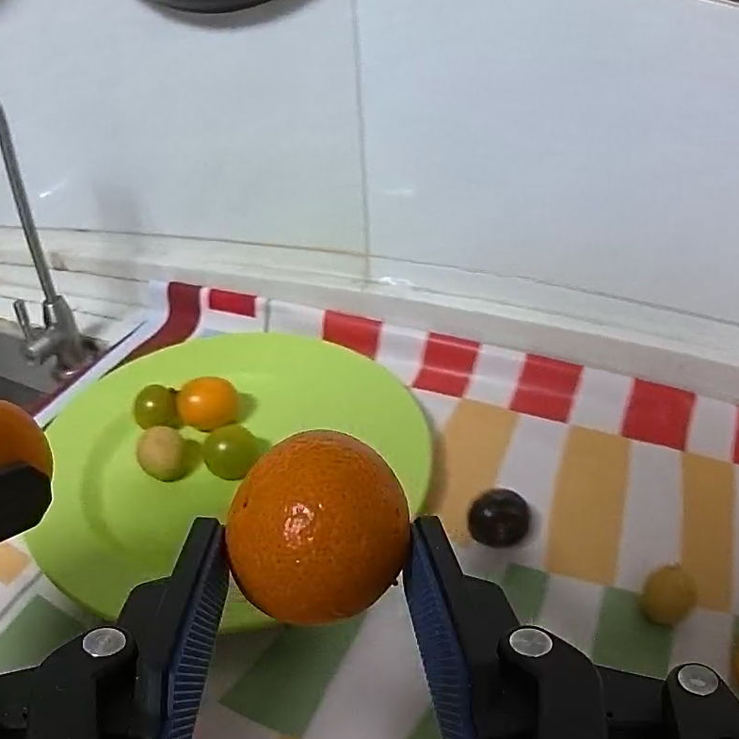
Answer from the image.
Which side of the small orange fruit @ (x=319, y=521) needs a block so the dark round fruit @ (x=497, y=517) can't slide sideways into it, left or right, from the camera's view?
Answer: right
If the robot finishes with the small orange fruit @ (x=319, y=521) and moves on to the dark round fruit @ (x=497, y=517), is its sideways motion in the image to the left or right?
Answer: right
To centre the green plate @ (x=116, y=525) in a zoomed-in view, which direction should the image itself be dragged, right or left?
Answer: right
